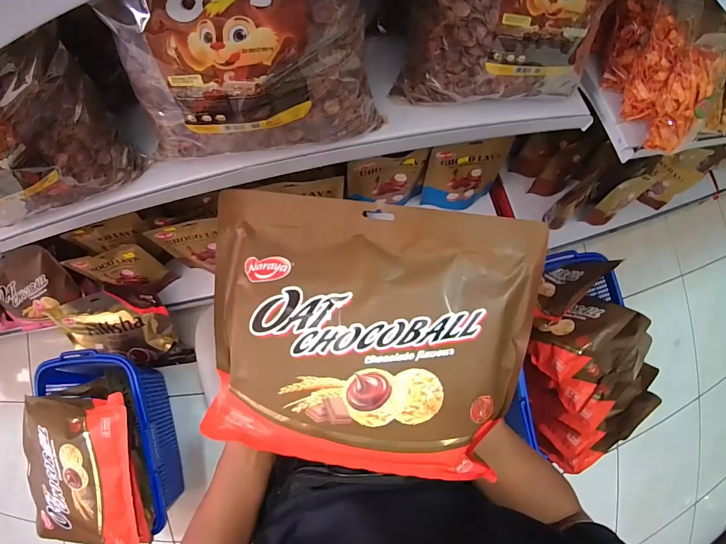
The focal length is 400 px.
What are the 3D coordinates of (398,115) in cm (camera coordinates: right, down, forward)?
(4.6, -18.4, 44.7)

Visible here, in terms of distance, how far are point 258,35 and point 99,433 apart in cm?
64.3

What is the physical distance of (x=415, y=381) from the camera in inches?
12.93

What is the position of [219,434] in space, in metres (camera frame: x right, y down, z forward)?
(-0.143, 0.170, 0.367)

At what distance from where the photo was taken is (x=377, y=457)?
0.341 meters

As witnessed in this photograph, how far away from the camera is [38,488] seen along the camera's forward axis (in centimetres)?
46.8

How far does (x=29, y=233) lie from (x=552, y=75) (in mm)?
697

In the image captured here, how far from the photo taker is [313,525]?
1.172 feet

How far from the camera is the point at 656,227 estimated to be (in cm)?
108.3

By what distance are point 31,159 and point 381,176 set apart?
0.586 meters

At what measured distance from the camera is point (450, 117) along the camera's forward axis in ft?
1.472

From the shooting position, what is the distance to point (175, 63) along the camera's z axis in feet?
0.815

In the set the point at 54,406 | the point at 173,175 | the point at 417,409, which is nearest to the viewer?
the point at 417,409

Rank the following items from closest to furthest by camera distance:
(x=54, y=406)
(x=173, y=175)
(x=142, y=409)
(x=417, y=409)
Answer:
(x=417, y=409), (x=173, y=175), (x=54, y=406), (x=142, y=409)

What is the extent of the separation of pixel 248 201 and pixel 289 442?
23.5 centimetres

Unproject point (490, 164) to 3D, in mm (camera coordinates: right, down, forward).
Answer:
(263, -212, 760)

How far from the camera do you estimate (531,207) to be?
914mm

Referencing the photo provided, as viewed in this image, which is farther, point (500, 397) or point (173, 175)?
point (173, 175)

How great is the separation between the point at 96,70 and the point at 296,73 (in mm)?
275

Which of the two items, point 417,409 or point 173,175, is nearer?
point 417,409

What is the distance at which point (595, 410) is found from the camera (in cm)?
66.2

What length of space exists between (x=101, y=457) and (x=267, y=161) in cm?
56.1

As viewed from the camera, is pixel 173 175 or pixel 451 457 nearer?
pixel 451 457
